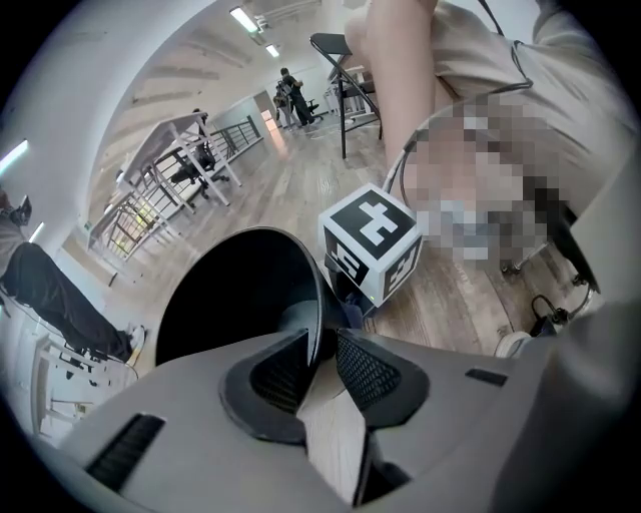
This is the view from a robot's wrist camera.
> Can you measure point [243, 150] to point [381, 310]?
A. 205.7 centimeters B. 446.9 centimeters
B
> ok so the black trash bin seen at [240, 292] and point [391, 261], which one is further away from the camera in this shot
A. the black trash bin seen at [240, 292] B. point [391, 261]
A
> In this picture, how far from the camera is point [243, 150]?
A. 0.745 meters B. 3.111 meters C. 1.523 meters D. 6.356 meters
B
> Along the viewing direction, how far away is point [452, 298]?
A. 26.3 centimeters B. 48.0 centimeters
A
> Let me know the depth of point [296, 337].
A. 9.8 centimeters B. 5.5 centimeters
A
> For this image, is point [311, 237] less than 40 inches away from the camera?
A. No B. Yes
B
